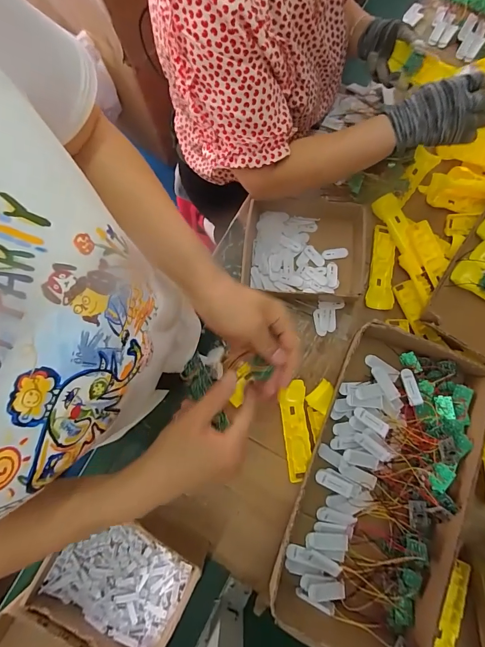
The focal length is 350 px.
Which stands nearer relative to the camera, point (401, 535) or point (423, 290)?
point (401, 535)

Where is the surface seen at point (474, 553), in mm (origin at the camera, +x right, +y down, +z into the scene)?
(379, 369, 563)

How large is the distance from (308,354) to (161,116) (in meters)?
0.85

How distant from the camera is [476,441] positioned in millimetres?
505

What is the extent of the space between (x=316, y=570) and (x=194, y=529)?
20.0 cm

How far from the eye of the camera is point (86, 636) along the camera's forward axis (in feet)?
1.76

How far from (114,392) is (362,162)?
449 millimetres

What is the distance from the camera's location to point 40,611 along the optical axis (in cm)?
53.8

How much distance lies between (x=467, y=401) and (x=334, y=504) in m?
0.26

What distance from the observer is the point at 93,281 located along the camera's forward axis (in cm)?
22.8

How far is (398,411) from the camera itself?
0.54 metres

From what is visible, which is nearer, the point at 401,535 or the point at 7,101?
the point at 7,101

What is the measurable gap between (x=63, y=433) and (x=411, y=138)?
0.56 metres

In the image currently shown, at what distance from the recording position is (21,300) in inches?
8.04

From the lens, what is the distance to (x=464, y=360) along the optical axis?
0.51 metres

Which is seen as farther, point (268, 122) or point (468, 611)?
point (468, 611)

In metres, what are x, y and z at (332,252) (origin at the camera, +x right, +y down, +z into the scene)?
(0.174, -0.139, 0.636)

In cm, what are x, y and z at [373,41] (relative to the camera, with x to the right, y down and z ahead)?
(22.4, -48.0, 53.1)

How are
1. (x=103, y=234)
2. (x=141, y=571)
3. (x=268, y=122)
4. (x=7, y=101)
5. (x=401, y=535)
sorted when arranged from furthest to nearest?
(x=141, y=571) > (x=401, y=535) > (x=268, y=122) > (x=103, y=234) > (x=7, y=101)

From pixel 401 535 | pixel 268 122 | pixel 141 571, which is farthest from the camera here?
pixel 141 571

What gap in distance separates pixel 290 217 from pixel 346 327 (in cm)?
23.6

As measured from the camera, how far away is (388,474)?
1.787 feet

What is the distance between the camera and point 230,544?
23.39 inches
